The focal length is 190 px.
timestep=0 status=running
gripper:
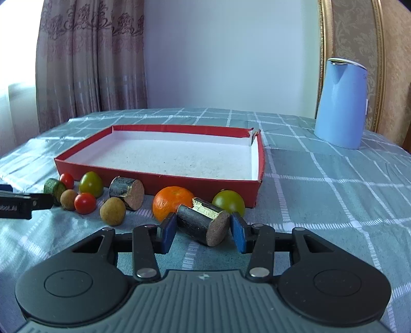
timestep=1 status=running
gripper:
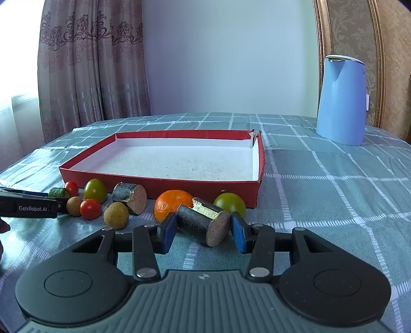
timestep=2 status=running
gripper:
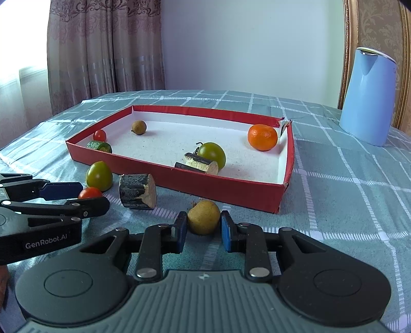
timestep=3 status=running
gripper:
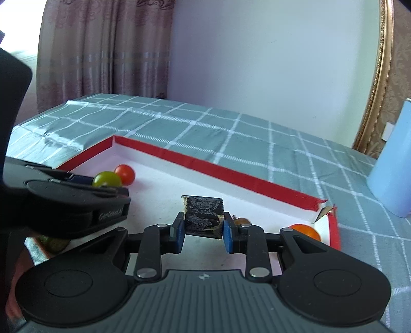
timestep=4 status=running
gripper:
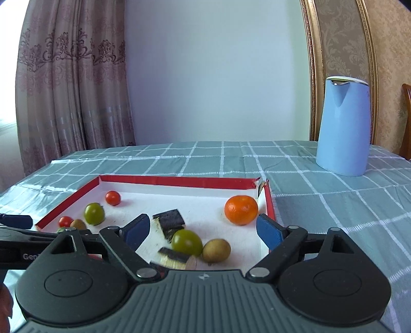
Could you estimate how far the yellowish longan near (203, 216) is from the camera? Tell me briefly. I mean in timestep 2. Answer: The yellowish longan near (203, 216) sits about 13.0 cm away.
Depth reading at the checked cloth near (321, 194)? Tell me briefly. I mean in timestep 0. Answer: It's 22.5 cm away.
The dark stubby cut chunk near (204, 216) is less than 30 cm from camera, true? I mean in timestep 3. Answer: Yep.
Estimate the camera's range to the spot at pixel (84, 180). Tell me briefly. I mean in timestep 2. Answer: Roughly 22.1 cm.
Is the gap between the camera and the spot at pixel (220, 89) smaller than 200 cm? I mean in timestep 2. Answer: Yep.
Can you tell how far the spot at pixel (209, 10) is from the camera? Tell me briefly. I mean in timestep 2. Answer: 91.1 cm or so.
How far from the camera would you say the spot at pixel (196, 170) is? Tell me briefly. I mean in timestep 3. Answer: The camera is 24.4 cm from the spot at pixel (196, 170).
